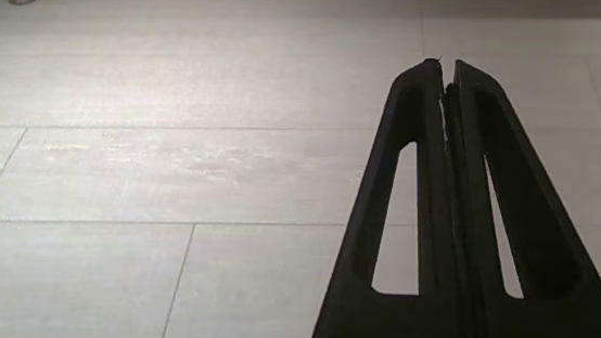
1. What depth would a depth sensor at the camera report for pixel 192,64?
Roughly 4.2 feet.
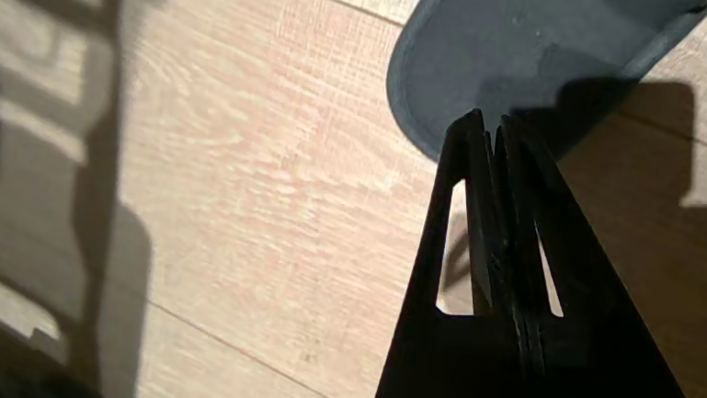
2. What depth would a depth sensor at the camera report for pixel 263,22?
Roughly 0.9 feet.
